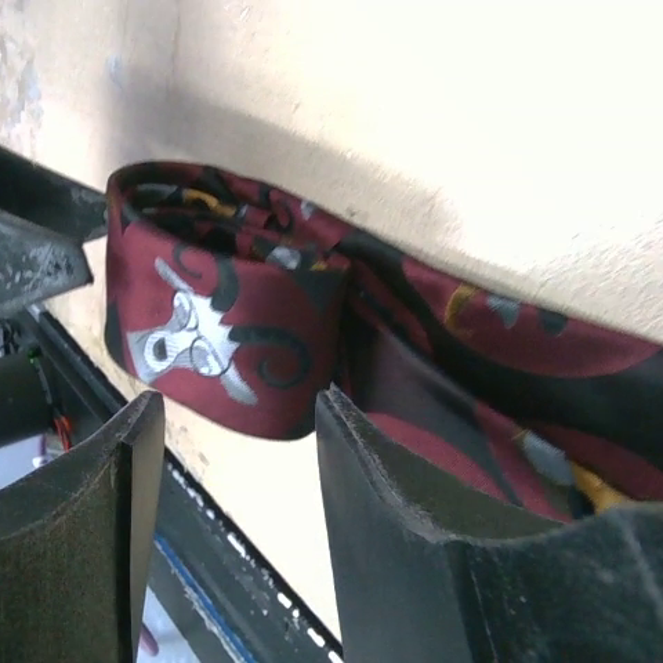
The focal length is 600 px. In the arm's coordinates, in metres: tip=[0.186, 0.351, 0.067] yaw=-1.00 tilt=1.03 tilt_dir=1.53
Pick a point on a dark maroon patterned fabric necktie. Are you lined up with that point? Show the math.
Dark maroon patterned fabric necktie: at (272, 307)
Going straight down, the gripper lands at: (309, 379)
Offset right in the image: about -0.006 m
Offset up in the image: about 0.020 m
Image right, in the arm's axes = (cos(yaw), sin(yaw)) = (cos(-1.00), sin(-1.00)) = (0.540, -0.841)
Image up, in the arm's axes = (-sin(yaw), cos(yaw)) = (0.841, 0.540)
Move = offset right * image right + offset up * image up = -0.006 * (0.540, -0.841) + 0.020 * (0.841, 0.540) = (0.014, 0.016) m
Target = tip + move = (0.186, 0.351) + (0.014, 0.016) = (0.200, 0.367) m
Length of the move = sqrt(0.014^2 + 0.016^2) = 0.021 m
Lined up (within 0.02 m)? 0.021 >= 0.02, so no
